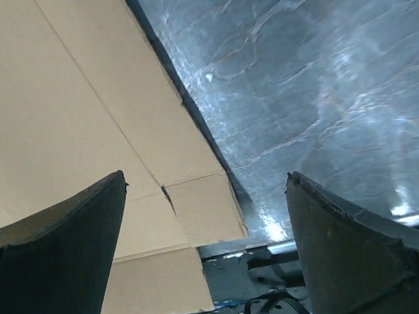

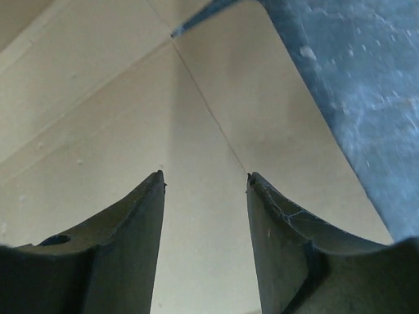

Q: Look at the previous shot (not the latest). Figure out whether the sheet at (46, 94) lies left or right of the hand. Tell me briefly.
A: Left, no doubt.
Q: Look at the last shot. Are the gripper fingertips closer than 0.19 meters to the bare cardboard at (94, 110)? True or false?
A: true
